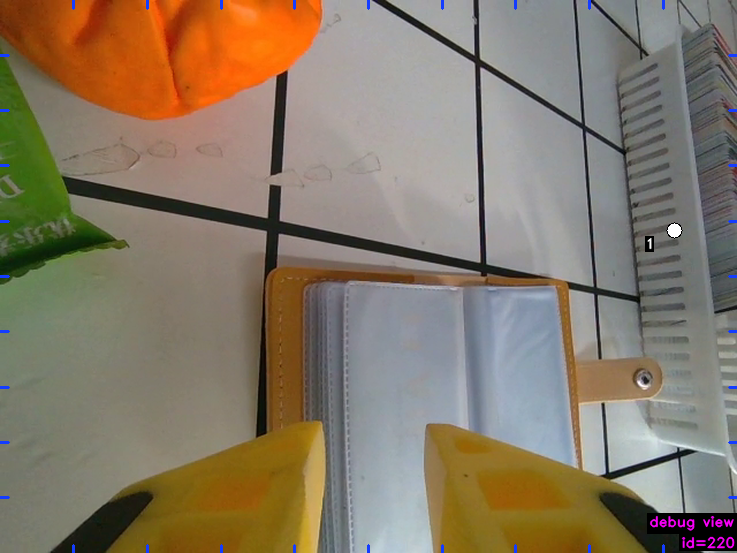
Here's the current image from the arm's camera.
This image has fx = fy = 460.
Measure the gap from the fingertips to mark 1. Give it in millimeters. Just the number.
262
